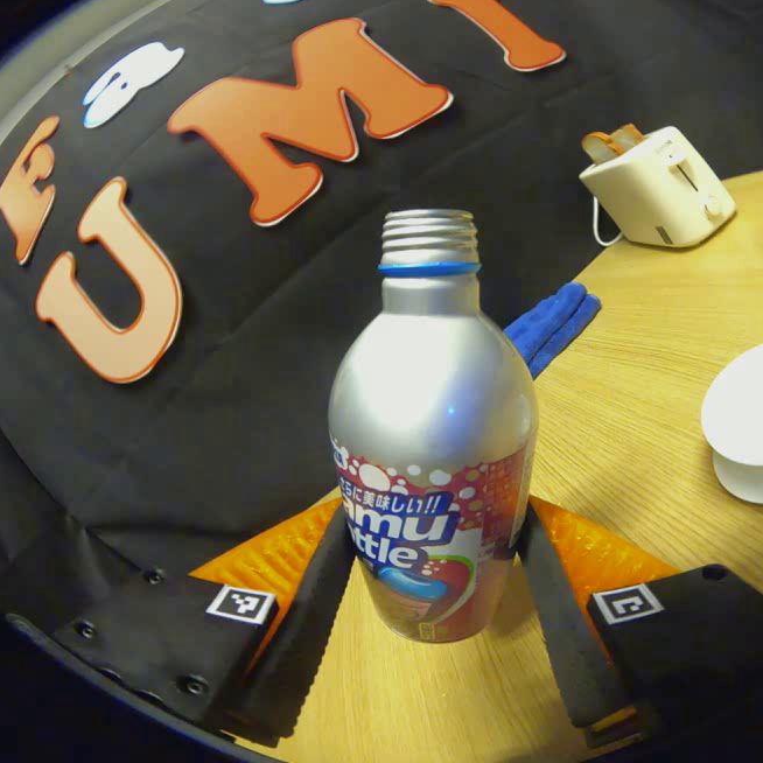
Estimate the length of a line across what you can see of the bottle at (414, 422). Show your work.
Actual span: about 5.5 cm
Edge pixels: (329, 411), (534, 438)
Span in pixels = sqrt((534 - 329)^2 + (438 - 411)^2) = 207 px
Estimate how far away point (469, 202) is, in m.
0.543
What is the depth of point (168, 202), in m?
0.401
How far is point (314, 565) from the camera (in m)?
0.086
